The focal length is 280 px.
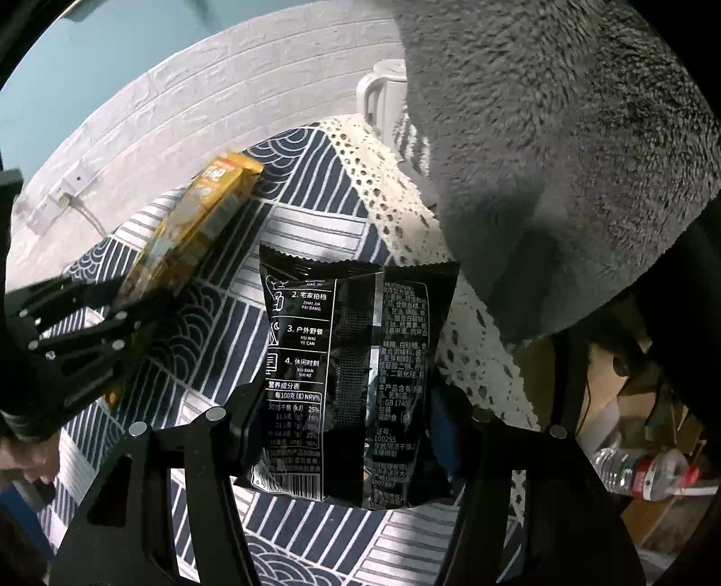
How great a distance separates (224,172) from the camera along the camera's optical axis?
168mm

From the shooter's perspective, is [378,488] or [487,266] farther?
[487,266]

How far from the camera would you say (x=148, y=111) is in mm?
413

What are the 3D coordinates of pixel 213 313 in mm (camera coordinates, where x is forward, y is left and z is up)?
(173, 92, -15)

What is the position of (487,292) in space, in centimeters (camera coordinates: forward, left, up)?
(13.5, -7.4, 0.0)

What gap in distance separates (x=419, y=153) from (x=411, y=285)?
5.59 inches

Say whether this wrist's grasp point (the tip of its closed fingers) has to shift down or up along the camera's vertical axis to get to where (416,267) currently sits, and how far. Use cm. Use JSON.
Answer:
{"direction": "up", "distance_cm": 4.6}

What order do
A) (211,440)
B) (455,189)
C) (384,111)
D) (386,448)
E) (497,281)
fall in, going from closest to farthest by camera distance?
(211,440) < (386,448) < (455,189) < (497,281) < (384,111)

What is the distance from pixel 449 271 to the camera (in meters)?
0.109

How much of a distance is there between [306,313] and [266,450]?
50 millimetres

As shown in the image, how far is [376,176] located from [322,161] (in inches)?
1.73

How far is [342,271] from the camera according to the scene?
103mm

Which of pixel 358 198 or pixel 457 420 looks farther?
pixel 358 198

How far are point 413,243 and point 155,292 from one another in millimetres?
166

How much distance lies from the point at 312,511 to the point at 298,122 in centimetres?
79.3

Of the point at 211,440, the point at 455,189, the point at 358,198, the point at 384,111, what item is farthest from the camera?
the point at 384,111

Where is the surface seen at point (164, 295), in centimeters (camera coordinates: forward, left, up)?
(15.6, 12.3, -0.2)

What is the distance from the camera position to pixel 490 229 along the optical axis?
0.340 ft

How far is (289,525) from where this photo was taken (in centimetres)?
12.1

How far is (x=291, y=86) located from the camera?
21.06 inches

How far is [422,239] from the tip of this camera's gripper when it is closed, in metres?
0.081

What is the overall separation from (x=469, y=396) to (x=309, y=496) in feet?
0.286

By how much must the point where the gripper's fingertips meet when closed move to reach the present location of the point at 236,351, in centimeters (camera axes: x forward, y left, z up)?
(3.4, 7.2, -0.1)

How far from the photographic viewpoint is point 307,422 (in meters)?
0.084

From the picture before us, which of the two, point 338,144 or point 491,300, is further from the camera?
point 338,144

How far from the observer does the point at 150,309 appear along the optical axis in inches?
5.65

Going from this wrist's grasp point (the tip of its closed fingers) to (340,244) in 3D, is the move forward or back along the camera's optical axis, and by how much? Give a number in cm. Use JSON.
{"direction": "forward", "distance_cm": 3.7}
